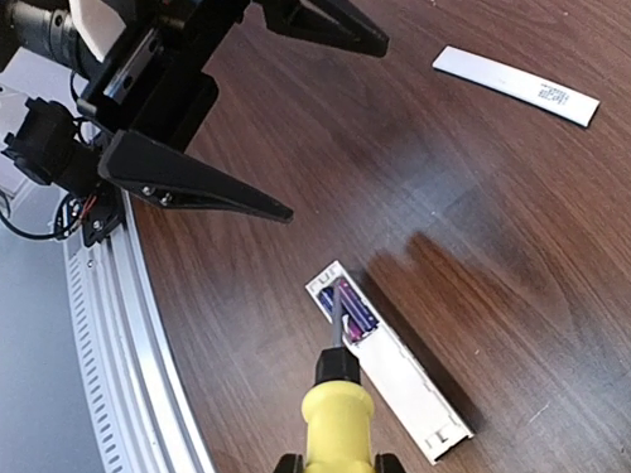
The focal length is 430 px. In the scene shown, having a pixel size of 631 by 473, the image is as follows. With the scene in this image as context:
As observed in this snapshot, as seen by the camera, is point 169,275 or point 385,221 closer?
point 385,221

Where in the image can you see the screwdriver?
(336,430)

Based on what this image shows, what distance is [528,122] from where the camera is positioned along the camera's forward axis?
0.300m

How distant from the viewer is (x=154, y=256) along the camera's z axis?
1.369 ft

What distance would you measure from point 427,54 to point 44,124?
0.415 metres

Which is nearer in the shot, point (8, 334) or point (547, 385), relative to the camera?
point (547, 385)

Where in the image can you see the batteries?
(348, 310)

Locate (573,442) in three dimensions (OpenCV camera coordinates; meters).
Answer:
(0.154, 0.123, 0.203)

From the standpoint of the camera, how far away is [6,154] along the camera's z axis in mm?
389

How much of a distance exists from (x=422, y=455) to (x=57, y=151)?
0.478 metres

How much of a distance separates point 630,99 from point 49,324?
0.653 metres

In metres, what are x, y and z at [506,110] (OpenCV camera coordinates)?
(0.154, -0.103, 0.313)

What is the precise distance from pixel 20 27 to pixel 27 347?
44.2 cm

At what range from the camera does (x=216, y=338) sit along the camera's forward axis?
344mm

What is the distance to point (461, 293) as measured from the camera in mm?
274

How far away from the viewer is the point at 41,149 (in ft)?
1.333

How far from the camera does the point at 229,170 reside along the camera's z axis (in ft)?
1.373

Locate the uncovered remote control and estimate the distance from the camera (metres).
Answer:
(408, 386), 0.242 metres

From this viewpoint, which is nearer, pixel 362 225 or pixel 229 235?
pixel 362 225

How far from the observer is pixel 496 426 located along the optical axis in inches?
9.01
